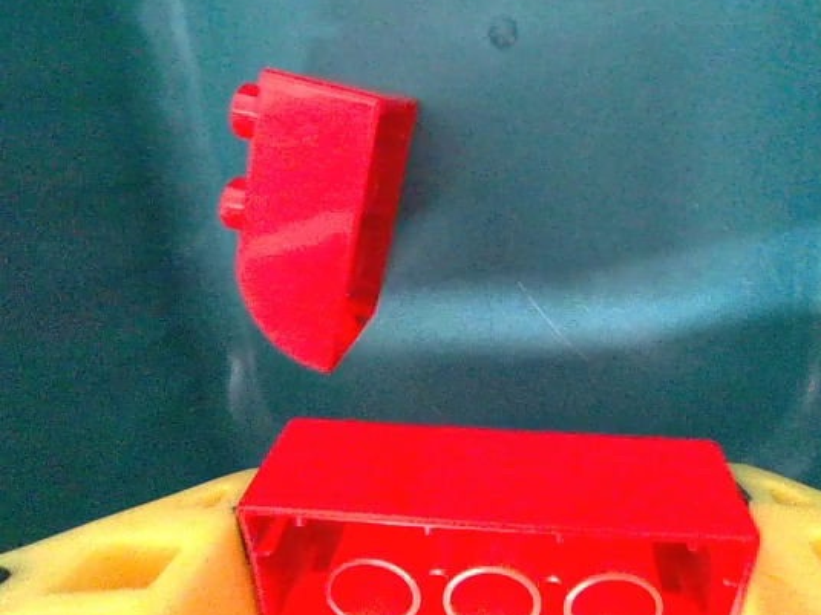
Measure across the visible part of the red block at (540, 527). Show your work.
Real size: about 6.0 cm
Edge pixels: (241, 527), (754, 527)
Apparent size = 754 - 241 = 513 px
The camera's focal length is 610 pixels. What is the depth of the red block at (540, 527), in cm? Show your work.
Distance = focal length * real size / apparent size = 610 * 6.0 / 513 = 7.1 cm
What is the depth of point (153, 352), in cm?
12.0
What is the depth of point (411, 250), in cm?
13.0
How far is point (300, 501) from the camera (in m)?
0.07
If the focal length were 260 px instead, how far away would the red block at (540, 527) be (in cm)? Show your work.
Distance = focal length * real size / apparent size = 260 * 6.0 / 513 = 3.0 cm
